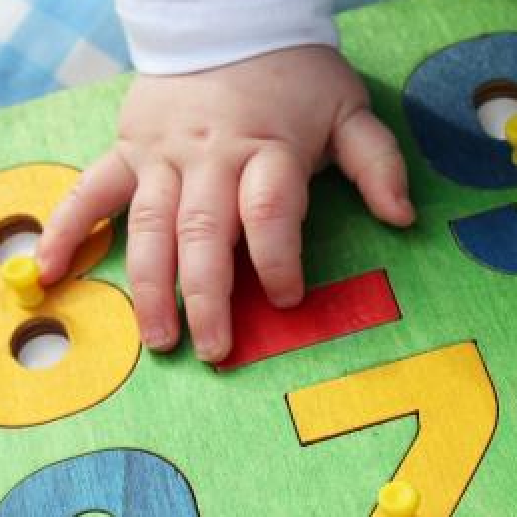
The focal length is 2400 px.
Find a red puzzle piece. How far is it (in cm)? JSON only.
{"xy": [304, 318], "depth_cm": 51.6}
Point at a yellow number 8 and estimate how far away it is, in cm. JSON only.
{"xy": [12, 322], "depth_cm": 51.7}
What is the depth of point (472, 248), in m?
0.524
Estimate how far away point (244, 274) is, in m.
0.526
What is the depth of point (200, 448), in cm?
49.4
